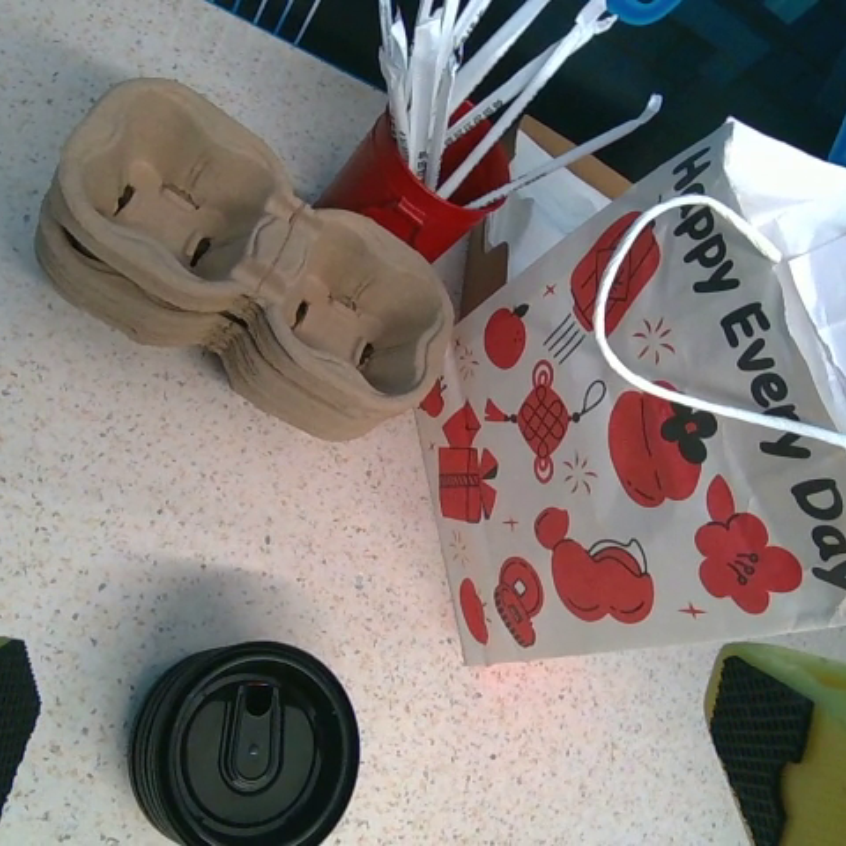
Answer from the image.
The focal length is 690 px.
Q1. To move the tan pulp cup carrier away from the middle of the image, do I slide it right or left?
A1. left

Q2. Which side of the gripper, right or left, faces toward the tan pulp cup carrier in the camera image?
A2. left

